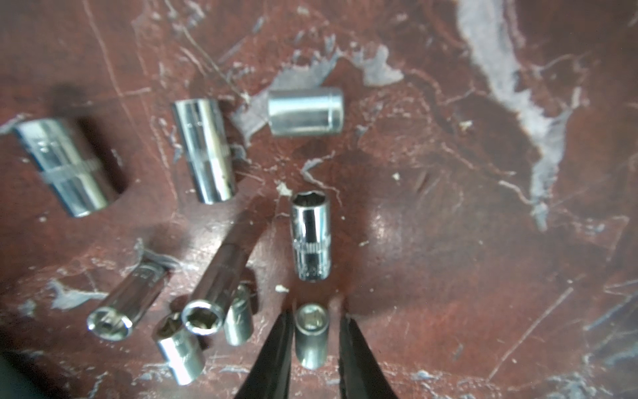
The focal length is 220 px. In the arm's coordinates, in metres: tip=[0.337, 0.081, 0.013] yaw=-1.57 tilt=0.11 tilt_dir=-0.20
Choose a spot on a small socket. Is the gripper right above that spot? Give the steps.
Small socket: at (311, 339)
Where the gripper would land: (315, 324)
Gap right in the image ≈ -0.002 m
Gap up in the image ≈ 0.003 m
Image right, in the arm's axes = (cos(yaw), sin(yaw)) = (cos(-1.57), sin(-1.57)) = (0.001, -1.000)
Image up, in the arm's axes = (-sin(yaw), cos(yaw)) = (1.000, 0.001)
Move = gap right × image right + gap up × image up = -0.002 × (0.001, -1.000) + 0.003 × (1.000, 0.001) = (0.003, 0.002) m
Goal = tip + move = (0.337, 0.081) + (0.003, 0.002) = (0.340, 0.083) m
Length of the move = √(0.003² + 0.002²) = 0.004 m
Lined up (within 0.02 m)? 0.004 < 0.02, so yes
